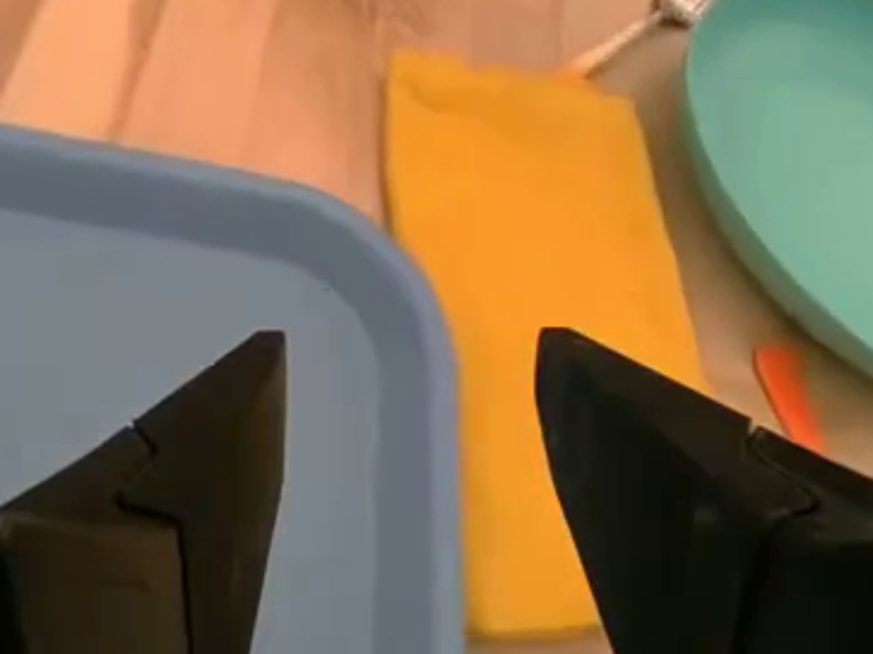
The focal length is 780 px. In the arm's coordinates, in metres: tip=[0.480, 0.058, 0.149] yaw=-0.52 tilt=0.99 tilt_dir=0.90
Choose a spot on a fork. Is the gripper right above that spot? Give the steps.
Fork: at (672, 1)
Spot straight below the gripper: (254, 569)
Gap right in the image ~ 0.211 m
Gap up in the image ~ 0.302 m
Image right, in the arm's axes = (cos(yaw), sin(yaw)) = (cos(-0.52), sin(-0.52)) = (0.868, -0.497)
Image up, in the arm's axes = (-sin(yaw), cos(yaw)) = (0.497, 0.868)
Move = gap right * image right + gap up * image up = 0.211 * (0.868, -0.497) + 0.302 * (0.497, 0.868) = (0.333, 0.157) m
New position = tip + move = (0.480, 0.058) + (0.333, 0.157) = (0.813, 0.215) m
Distance to move = sqrt(0.333**2 + 0.157**2) = 0.368 m
Lined up (within 0.02 m)? 0.368 >= 0.02, so no
